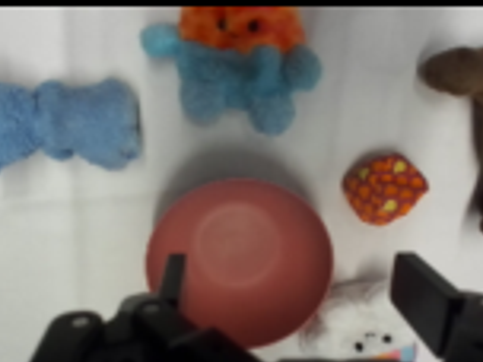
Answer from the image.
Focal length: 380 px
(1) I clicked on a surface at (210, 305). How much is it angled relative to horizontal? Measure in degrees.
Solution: 34°
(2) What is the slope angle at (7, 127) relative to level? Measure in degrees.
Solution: 33°
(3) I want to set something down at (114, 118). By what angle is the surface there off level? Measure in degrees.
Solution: 17°
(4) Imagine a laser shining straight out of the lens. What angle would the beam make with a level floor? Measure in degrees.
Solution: 78°
